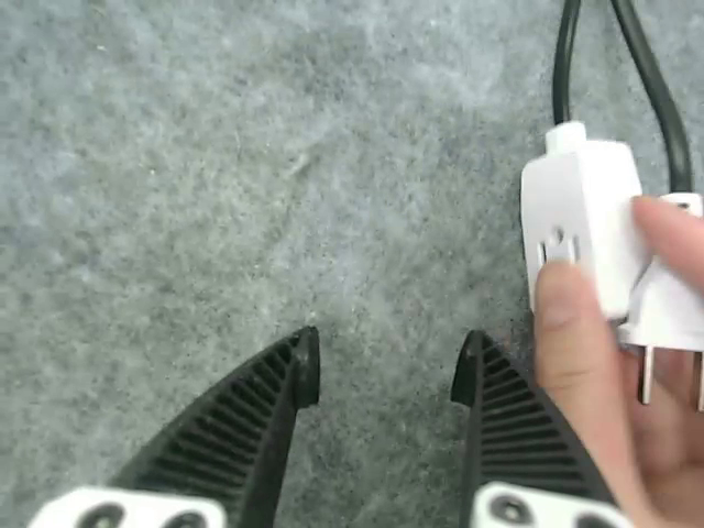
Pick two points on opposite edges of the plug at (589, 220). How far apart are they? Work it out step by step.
Actual size ~ 3.0 cm
Opposite edges: (523, 224), (630, 218)
Size in pixels = sqrt((630 - 523)**2 + (224 - 218)**2) = 107 px
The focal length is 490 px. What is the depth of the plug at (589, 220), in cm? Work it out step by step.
Distance = focal length * actual size / size in pixels = 490 * 3.0 / 107 = 13.7 cm
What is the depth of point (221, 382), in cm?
10.4
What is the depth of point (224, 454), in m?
0.088
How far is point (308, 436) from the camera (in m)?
0.133
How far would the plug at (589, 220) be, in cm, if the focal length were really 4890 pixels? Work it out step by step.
Distance = focal length * actual size / size in pixels = 4890 * 3.0 / 107 = 137.1 cm
